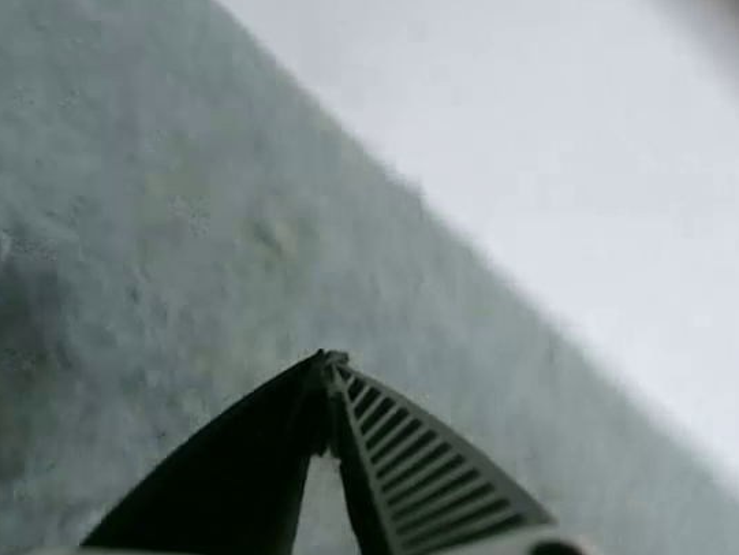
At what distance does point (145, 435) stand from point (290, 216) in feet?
0.534

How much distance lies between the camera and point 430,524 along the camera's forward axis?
86mm

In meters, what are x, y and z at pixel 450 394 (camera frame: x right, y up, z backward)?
(0.043, -0.063, -0.332)

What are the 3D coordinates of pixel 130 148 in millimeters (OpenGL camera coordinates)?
(-113, 61, -291)

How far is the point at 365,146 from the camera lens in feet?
1.499

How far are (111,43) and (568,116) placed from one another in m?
0.283

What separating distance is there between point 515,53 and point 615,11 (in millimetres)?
62

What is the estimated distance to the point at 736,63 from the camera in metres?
0.373

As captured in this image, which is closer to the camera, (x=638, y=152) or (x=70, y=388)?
(x=70, y=388)

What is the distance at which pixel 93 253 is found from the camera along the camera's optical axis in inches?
9.38

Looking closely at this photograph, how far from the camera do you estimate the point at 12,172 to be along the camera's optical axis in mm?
238

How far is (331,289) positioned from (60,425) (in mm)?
158

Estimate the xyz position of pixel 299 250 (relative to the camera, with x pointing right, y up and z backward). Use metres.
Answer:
(-0.037, 0.014, -0.325)

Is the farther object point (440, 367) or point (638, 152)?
point (638, 152)

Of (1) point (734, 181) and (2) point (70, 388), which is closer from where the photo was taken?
(2) point (70, 388)

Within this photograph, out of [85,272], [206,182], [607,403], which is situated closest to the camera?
[85,272]

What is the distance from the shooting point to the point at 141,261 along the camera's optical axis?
0.824 ft

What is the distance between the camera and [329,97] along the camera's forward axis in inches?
17.75

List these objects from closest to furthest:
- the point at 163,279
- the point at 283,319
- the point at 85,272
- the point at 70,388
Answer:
the point at 70,388 → the point at 85,272 → the point at 163,279 → the point at 283,319

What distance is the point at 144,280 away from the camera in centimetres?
24.6

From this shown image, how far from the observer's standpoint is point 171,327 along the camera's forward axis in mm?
240

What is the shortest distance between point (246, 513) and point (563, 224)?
40.0 cm

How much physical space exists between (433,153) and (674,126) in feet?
0.513
